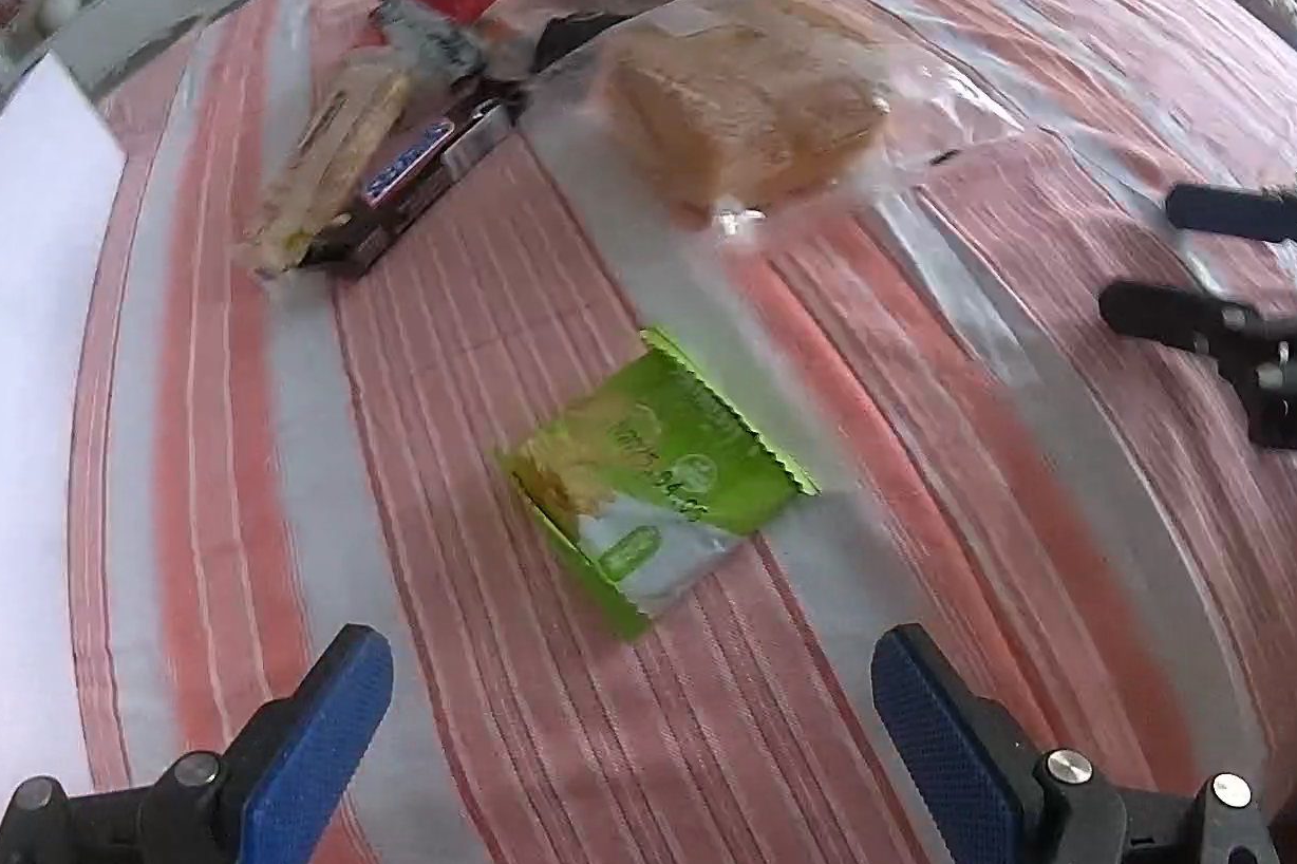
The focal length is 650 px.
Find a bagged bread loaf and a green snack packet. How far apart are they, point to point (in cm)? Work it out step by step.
Bagged bread loaf: at (740, 114), depth ≈ 15.2 cm
Green snack packet: at (656, 473), depth ≈ 15.1 cm
Difference across the image ≈ 9.6 cm
Depth difference = 15.2 - 15.1 = 0.1 cm
Straight-line distance = sqrt(difference across the image^2 + depth difference^2) = sqrt(9.6^2 + 0.1^2) = 9.6 cm
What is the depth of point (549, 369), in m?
0.184
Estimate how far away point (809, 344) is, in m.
0.172
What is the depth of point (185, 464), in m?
0.189
